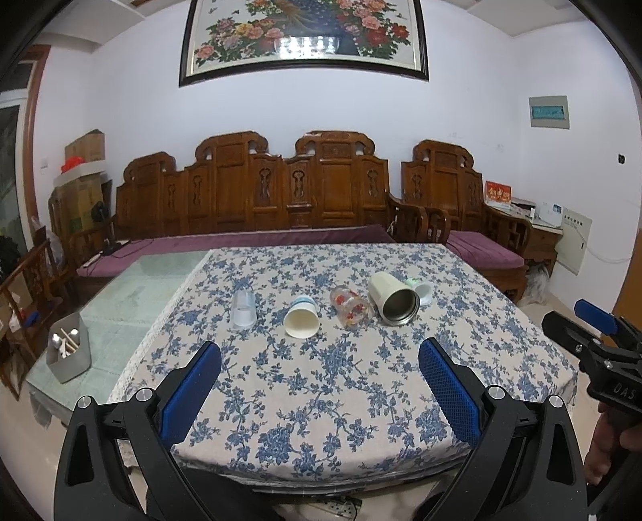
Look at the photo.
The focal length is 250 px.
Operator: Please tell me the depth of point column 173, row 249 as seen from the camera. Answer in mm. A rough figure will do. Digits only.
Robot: 1275
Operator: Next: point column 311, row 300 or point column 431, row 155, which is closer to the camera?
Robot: point column 311, row 300
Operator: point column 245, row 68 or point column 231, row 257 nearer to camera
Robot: point column 231, row 257
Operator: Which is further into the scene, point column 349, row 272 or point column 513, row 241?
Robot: point column 513, row 241
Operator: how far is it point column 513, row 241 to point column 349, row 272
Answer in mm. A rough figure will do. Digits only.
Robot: 1269
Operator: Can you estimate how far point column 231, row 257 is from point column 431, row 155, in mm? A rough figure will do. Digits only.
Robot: 1487
